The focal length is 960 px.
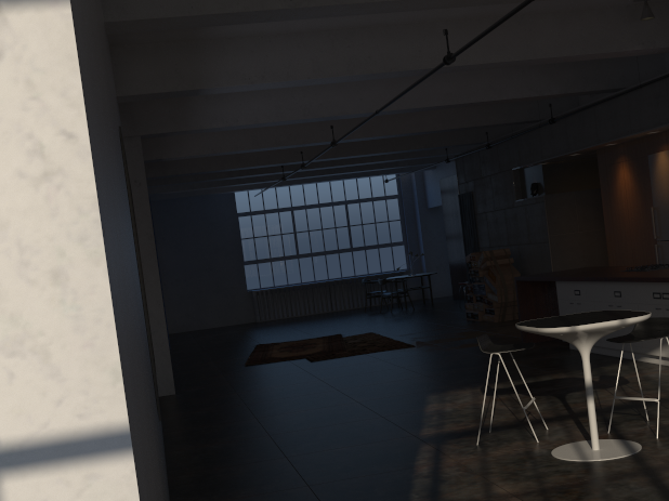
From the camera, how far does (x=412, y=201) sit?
88.6ft

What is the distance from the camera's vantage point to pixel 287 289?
2602 cm

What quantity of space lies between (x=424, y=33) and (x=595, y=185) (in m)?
7.35

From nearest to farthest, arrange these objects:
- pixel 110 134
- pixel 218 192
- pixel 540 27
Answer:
pixel 110 134, pixel 540 27, pixel 218 192

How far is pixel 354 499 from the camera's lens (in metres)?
6.21

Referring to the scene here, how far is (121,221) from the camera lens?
2.96 meters

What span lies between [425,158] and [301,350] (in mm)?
8485

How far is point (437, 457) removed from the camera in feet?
23.4

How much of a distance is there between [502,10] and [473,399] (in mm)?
4187

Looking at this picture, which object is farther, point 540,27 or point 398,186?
point 398,186

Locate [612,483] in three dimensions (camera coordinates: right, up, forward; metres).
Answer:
(1.71, -1.43, 5.82)

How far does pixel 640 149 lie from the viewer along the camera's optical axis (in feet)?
46.2

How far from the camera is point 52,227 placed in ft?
4.28

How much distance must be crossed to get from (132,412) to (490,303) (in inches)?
636

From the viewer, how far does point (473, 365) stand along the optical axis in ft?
39.2

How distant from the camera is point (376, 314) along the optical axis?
23192 millimetres

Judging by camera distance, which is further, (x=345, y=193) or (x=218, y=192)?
(x=345, y=193)

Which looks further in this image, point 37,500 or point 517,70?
point 517,70

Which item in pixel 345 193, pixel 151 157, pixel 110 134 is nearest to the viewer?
pixel 110 134

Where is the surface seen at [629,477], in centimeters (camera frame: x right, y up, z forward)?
(184, -142, 590)

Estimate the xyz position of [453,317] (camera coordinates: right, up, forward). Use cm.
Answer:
(241, -137, 1944)

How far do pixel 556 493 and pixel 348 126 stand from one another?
11128 mm

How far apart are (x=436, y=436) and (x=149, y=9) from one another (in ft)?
13.2
